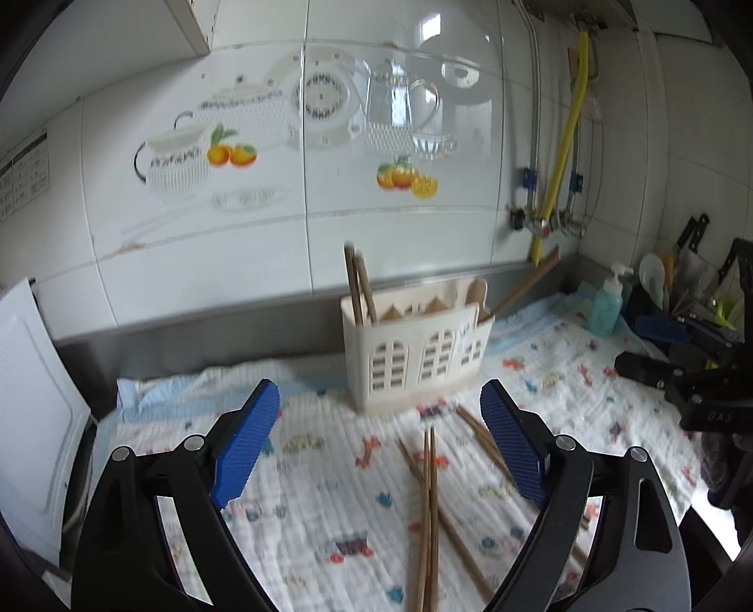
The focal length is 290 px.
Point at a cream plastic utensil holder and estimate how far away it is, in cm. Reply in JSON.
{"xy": [414, 358], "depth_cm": 32.4}
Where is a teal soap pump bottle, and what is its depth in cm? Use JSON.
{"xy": [605, 304], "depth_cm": 47.0}
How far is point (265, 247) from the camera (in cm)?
36.2
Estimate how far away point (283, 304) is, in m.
0.38
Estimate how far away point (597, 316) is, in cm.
49.2
